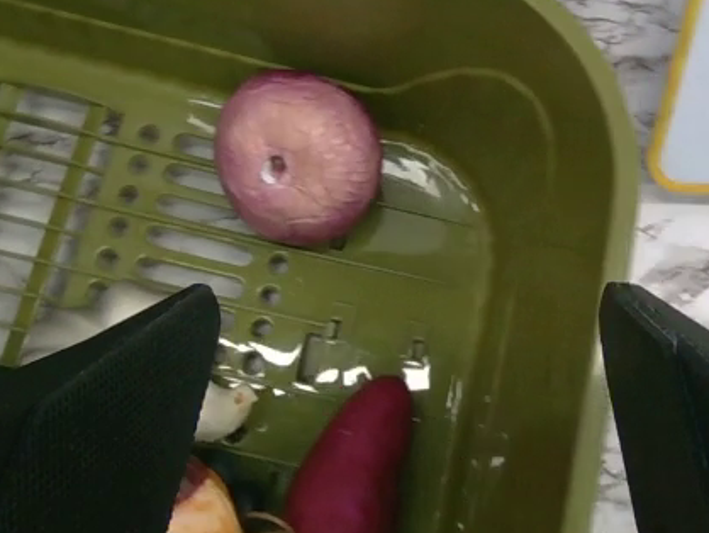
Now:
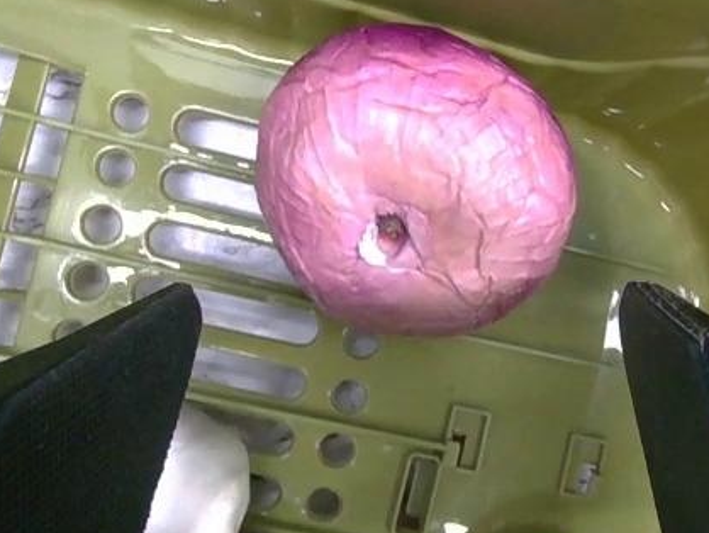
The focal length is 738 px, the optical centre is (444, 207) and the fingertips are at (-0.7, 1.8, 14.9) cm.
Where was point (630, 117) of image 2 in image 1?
[426, 127]
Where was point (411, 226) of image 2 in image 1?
[286, 161]
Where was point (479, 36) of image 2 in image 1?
[334, 79]
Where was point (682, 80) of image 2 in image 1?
[429, 92]
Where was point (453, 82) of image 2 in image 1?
[306, 90]
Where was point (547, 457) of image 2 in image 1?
[391, 334]
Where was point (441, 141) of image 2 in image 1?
[300, 117]
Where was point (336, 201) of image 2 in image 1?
[250, 150]
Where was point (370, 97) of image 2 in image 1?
[265, 98]
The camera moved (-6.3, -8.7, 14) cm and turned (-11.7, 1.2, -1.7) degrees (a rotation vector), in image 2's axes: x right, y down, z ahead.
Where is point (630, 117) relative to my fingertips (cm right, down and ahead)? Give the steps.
Same point in image 1: (426, 127)
Lens distortion: small
Without the rotation = (426, 127) rotated by (11.7, -1.2, 1.7) degrees = (414, -32)
Shift in x = 414 − 630 = -216 px
Pixels from centre = 414 − 444 = -30 px
Depth = (focal length × move right − pixels from centre × move ahead) / shift = (738 × (-6.3) − (-30) × 14) / (-216) = (-4649.4 − (-420)) / (-216) = -4229.4 / (-216) = 19.6 cm
Right of the camera = (x − centre x) × depth / focal length = (630 − 444) × 19.6 / 738 = 4.9 cm
Down from the camera = (y − centre y) × depth / focal length = (117 − 207) × 19.6 / 738 = -2.4 cm
From the fingertips = (right, down, depth) − fingertips = (4.9, -2.4, 19.6) − (-0.7, 1.8, 14.9) = (5.6, -4.2, 4.7) cm
Between the fingers? no
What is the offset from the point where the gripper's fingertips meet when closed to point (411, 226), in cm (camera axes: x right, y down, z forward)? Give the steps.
Same point in image 1: (286, 161)
Lens distortion: small
Without the rotation = (286, 161) rotated by (11.7, -1.2, 1.7) degrees = (268, 0)
Shift in y = 0 − 226 = -226 px
Pixels from centre = 0 − 207 = -207 px
Depth = (focal length × move down − pixels from centre × move ahead) / shift = (738 × (-8.7) − (-207) × 14) / (-226) = (-6420.6 − (-2898)) / (-226) = -3522.6 / (-226) = 15.6 cm
Right of the camera = (x − centre x) × depth / focal length = (411 − 444) × 15.6 / 738 = -0.7 cm
Down from the camera = (y − centre y) × depth / focal length = (226 − 207) × 15.6 / 738 = 0.4 cm
From the fingertips = (right, down, depth) − fingertips = (-0.7, 0.4, 15.6) − (-0.7, 1.8, 14.9) = (0.0, -1.4, 0.7) cm
Between the fingers? no
